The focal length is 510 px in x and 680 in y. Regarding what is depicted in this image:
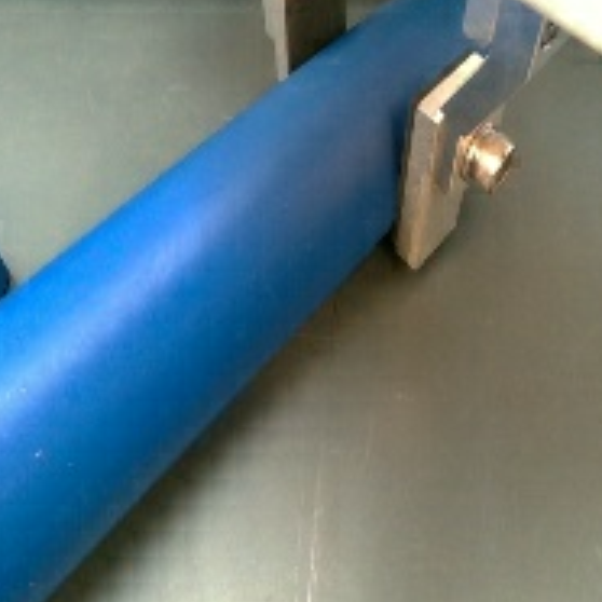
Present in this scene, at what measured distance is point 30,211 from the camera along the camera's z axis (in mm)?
163

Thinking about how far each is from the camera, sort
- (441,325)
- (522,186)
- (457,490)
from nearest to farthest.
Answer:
(457,490), (441,325), (522,186)

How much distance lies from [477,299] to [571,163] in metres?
0.056

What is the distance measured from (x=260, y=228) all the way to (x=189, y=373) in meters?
0.029

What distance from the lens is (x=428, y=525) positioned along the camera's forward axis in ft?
0.354

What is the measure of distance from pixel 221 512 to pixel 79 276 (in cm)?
4.9

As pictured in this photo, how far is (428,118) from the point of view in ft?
0.379

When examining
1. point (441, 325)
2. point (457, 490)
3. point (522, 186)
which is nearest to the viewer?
point (457, 490)

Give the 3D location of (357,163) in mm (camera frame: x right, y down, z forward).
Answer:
(15, -27, 130)

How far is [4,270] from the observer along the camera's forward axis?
5.83 inches

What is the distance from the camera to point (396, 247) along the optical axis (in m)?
0.138

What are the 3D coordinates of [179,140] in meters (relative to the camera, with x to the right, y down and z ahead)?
(-0.041, -0.041, 0.174)

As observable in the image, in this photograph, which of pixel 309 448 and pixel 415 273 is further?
pixel 415 273

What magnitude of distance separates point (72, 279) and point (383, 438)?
0.239 feet

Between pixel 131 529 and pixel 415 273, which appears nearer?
pixel 131 529

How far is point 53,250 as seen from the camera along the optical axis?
0.154 metres

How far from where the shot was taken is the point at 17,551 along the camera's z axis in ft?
0.321

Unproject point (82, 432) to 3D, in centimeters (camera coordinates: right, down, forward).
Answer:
(-4.2, 1.9, 10.1)

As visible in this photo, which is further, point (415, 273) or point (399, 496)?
point (415, 273)

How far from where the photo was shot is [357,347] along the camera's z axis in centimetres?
13.0

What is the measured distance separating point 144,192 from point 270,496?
61 mm

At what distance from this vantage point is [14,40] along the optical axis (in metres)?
0.213

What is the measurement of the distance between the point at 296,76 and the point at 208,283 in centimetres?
5.5
